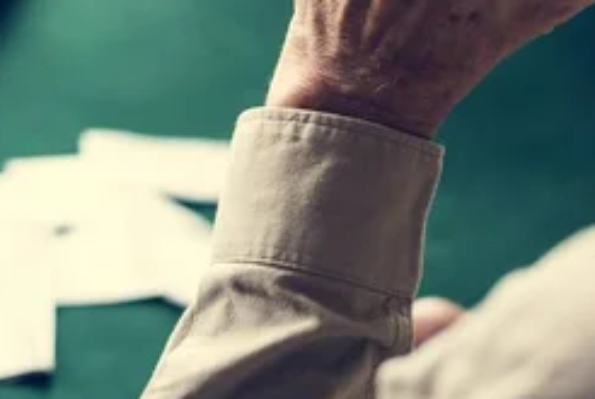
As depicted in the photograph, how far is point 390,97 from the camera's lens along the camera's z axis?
102cm

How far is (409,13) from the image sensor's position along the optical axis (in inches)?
40.3

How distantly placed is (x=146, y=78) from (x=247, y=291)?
85 centimetres

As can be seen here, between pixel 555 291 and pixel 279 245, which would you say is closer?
pixel 555 291

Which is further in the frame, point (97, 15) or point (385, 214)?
point (97, 15)

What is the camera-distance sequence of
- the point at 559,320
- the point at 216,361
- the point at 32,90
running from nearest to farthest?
1. the point at 559,320
2. the point at 216,361
3. the point at 32,90

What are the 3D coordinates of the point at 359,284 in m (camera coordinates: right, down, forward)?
(0.03, 0.05, 0.96)

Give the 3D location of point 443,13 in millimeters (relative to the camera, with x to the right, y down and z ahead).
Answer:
(84, -107, 1025)

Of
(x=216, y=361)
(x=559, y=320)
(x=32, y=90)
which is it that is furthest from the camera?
(x=32, y=90)

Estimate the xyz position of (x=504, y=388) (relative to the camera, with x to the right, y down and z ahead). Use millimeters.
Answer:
(77, 70, 667)

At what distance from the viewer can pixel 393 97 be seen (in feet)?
3.34

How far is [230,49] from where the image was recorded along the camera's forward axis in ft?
6.00

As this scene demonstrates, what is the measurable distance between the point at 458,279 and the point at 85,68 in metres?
0.56

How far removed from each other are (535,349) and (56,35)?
1.28 m

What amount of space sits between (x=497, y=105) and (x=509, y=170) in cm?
15

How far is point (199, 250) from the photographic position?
1.45 m

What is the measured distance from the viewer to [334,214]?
959 mm

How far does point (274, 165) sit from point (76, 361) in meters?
0.38

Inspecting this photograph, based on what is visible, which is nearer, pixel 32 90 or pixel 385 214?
pixel 385 214

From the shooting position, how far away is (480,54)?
1.05 m

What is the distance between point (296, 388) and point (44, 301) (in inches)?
19.4

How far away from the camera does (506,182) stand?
1.54 metres

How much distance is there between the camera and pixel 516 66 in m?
1.78
